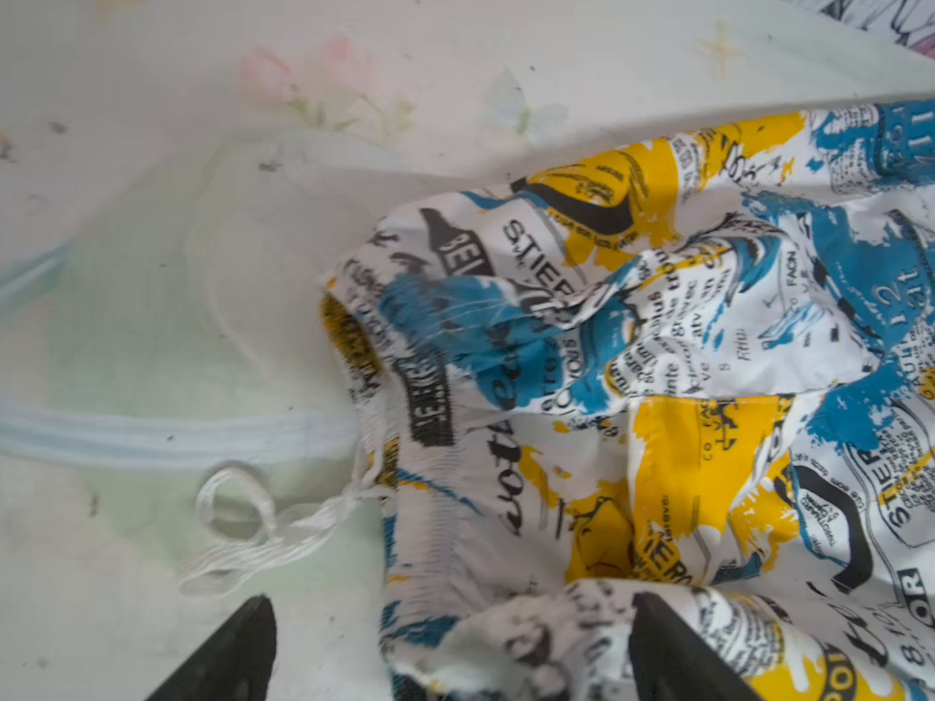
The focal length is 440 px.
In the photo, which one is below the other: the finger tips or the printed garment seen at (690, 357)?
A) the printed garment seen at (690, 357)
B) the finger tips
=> B
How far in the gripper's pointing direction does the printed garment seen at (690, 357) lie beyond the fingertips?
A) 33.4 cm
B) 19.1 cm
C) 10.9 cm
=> C
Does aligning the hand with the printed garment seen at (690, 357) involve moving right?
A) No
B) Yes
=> B
